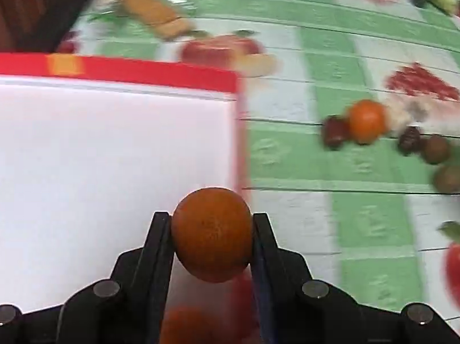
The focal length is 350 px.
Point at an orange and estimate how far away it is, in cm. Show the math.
Position in the image: (212, 235)
Opposite edges: (172, 235), (252, 235)
Size in pixels = 252 − 172 = 80 px
True size ≈ 2.4 cm
Depth = focal length × true size / size in pixels = 350 × 2.4 / 80 = 10.5 cm
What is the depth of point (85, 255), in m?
0.18
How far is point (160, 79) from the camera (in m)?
0.26
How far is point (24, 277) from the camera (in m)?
0.16
